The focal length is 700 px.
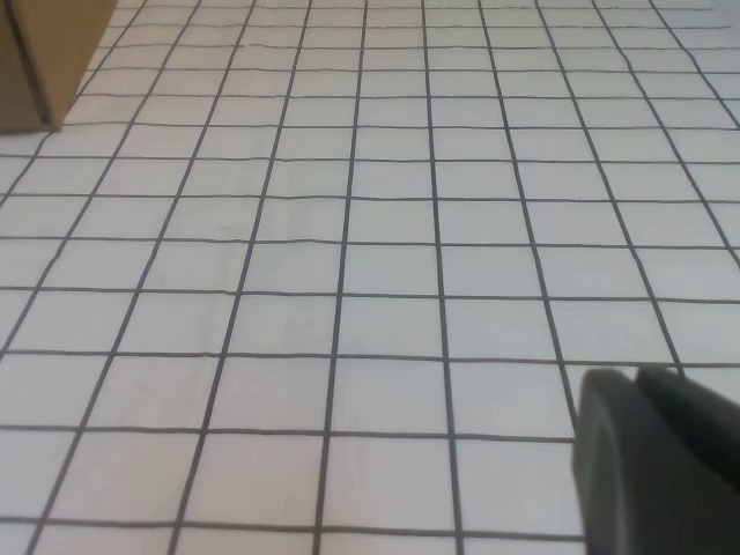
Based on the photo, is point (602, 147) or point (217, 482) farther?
point (602, 147)

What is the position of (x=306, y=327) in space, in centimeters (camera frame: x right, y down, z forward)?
(-2.4, 1.9, 31.0)

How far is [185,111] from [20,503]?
286 mm

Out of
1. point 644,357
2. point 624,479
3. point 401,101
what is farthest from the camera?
point 401,101

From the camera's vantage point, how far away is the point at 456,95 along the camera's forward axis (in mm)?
471

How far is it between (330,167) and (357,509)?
221 mm

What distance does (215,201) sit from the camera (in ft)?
1.260

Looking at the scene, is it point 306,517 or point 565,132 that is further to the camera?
point 565,132

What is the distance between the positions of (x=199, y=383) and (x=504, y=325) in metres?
0.133

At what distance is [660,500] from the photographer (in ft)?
0.243

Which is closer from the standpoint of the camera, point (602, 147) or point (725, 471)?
point (725, 471)

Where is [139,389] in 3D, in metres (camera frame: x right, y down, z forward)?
(-0.090, 0.042, 0.286)

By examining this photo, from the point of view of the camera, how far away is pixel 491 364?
0.958 feet

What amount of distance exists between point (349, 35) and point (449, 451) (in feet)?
1.267

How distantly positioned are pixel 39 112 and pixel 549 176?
0.305 metres

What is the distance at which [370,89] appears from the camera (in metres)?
0.479

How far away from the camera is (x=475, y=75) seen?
1.611 ft

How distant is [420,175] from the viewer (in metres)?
0.400

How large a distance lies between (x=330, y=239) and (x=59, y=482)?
0.167 metres

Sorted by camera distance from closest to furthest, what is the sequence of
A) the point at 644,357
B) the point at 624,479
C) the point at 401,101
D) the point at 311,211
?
the point at 624,479, the point at 644,357, the point at 311,211, the point at 401,101

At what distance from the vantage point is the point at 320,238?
1.172 feet

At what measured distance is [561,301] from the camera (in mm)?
320

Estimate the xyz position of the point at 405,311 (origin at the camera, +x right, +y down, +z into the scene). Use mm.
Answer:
(20, 12, 317)
